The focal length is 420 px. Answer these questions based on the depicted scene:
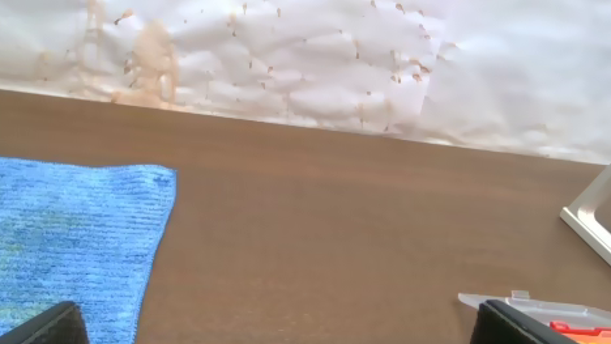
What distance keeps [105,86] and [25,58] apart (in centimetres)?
10.7

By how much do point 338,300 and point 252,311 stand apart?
0.071 m

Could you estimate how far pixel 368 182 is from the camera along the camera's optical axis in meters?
0.512

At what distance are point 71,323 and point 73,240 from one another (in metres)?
0.274

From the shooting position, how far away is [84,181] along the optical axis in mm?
395

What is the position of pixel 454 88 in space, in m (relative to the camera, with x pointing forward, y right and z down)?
(0.626, 0.212, -0.120)

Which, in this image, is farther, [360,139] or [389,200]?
[360,139]

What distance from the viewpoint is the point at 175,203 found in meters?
0.401

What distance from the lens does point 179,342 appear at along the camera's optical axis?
0.273m

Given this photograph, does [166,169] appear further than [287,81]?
No

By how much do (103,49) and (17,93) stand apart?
0.440 feet

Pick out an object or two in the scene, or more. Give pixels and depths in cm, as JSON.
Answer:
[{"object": "tip box", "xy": [610, 343], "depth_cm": 28.2}, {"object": "white papered wall", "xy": [291, 25], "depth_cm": 55.7}]

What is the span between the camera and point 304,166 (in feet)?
1.696

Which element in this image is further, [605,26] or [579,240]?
[605,26]

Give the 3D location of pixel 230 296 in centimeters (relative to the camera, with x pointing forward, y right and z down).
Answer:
(31.7, -5.7, 9.4)

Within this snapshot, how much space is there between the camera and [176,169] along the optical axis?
17.87 inches

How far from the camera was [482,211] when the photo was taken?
508 millimetres

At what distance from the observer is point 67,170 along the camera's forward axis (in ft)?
1.327
